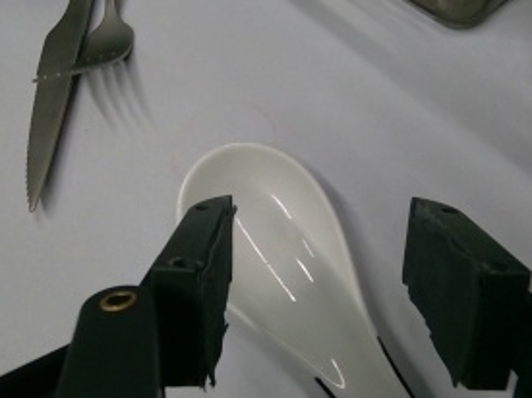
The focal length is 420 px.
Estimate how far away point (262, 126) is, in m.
0.152
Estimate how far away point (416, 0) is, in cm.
15.9
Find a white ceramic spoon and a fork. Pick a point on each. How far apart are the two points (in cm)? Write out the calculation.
White ceramic spoon: pixel (295, 288), depth: about 12.4 cm
Fork: pixel (109, 45), depth: about 18.3 cm
Gap across the image: about 12.2 cm
Depth gap = 18.3 - 12.4 = 5.9 cm
Straight-line distance = sqrt(gap across the image^2 + depth gap^2) = sqrt(12.2^2 + 5.9^2) = 13.6 cm
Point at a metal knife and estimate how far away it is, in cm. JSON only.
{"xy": [66, 37], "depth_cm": 19.0}
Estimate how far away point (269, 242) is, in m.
0.119
